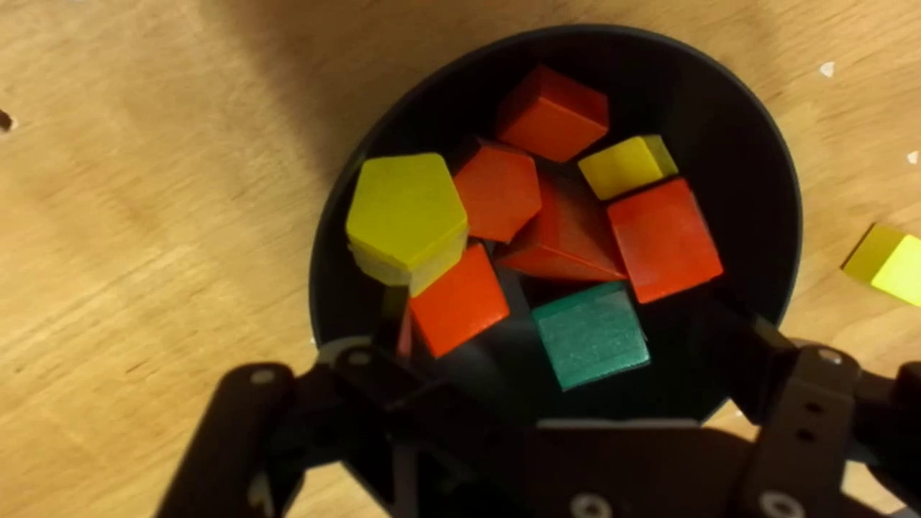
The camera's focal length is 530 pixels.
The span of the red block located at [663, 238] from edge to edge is 3.2 centimetres.
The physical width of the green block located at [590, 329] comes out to 3.9 centimetres.
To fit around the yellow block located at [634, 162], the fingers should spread 1.9 centimetres.
